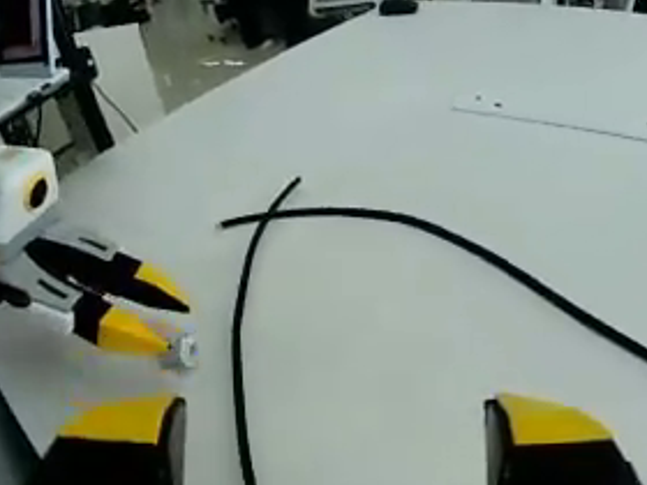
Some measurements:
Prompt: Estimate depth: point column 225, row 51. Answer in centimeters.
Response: 400 cm

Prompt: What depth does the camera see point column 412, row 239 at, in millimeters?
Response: 398 mm

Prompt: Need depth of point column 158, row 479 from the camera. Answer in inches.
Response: 3 in

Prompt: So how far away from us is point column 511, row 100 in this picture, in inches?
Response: 22 in

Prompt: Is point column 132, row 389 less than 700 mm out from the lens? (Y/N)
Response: Y

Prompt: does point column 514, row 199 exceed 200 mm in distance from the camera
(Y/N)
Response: Y

